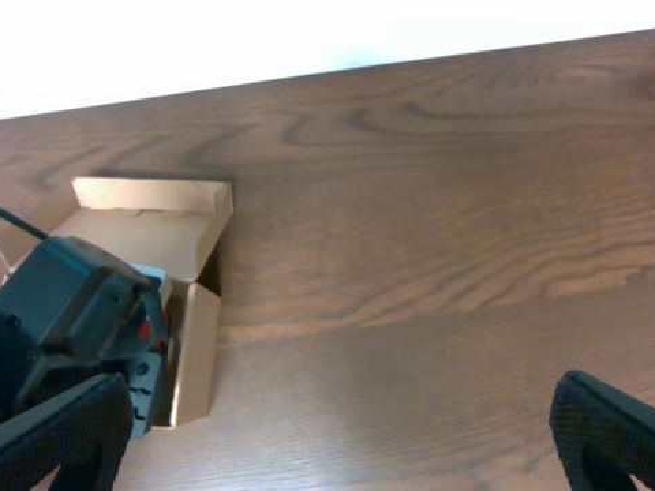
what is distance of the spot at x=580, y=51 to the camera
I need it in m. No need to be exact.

0.61 m

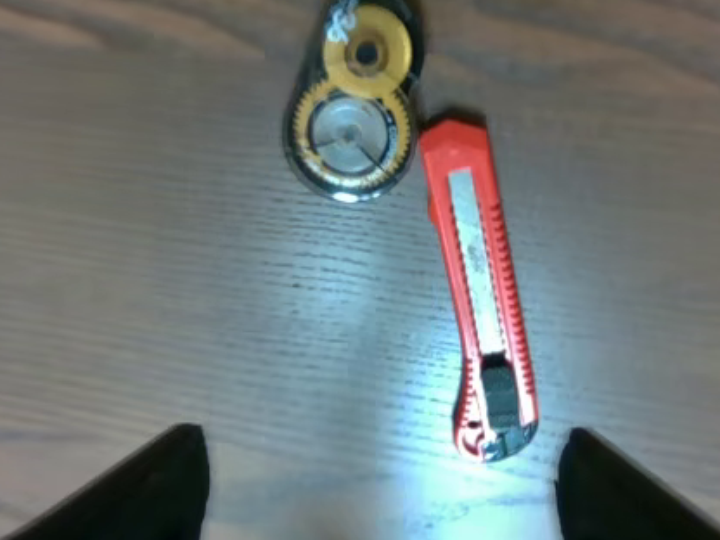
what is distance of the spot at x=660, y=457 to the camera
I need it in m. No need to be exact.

0.25 m

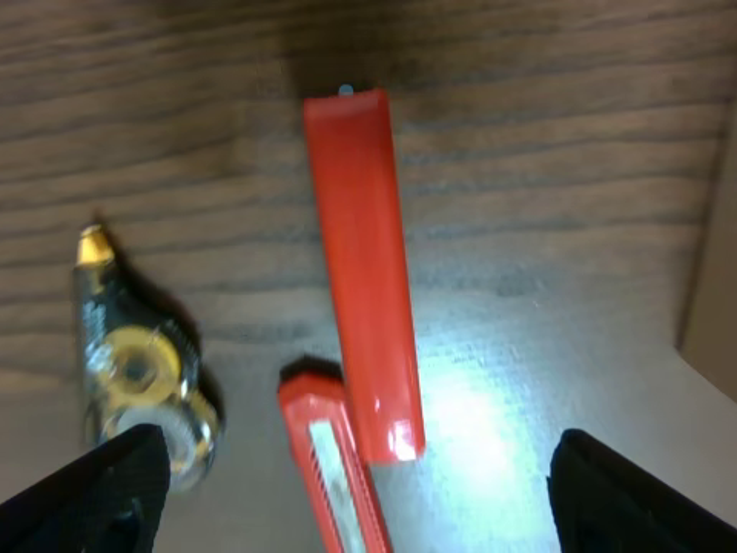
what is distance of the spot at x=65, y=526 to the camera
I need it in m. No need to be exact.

0.07 m

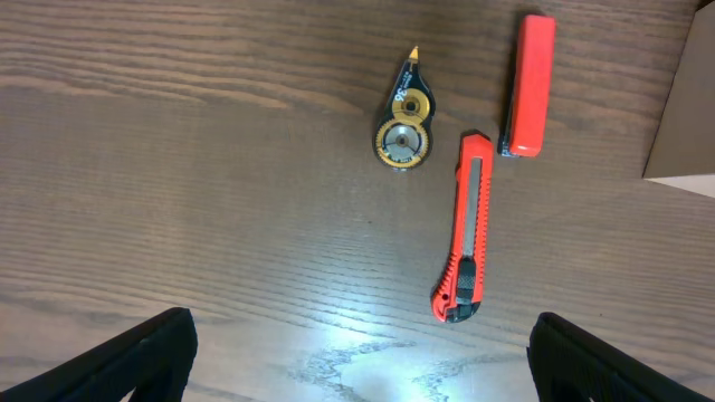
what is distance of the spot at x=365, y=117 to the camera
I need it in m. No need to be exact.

0.30 m

